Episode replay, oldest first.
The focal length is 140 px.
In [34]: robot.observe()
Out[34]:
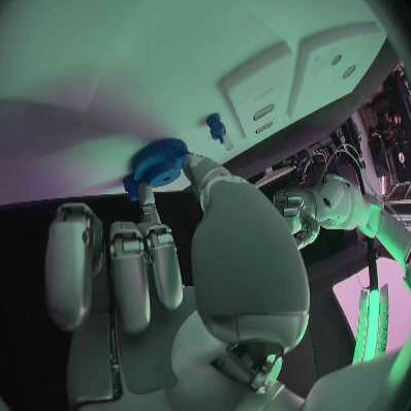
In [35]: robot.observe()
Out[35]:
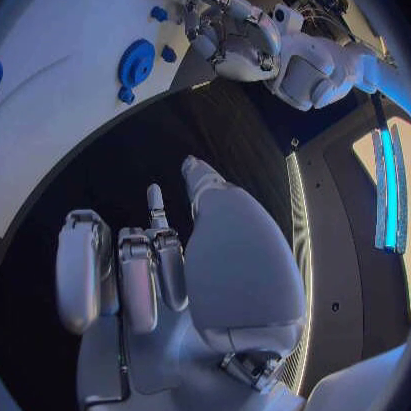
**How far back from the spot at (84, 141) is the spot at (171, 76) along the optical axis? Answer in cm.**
11.1

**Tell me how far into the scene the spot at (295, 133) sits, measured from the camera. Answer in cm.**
208.6

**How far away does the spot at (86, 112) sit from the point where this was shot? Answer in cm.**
11.5

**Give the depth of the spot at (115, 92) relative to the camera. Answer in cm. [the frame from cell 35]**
14.3

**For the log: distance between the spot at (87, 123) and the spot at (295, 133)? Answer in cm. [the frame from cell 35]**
286.4

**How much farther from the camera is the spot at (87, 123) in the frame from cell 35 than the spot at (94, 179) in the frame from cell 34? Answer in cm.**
2.2

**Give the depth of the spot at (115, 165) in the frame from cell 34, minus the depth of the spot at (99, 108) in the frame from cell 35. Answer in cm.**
-2.5

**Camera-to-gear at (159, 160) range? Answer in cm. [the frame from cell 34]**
11.8

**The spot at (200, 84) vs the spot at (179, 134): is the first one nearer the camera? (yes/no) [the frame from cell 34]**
Yes

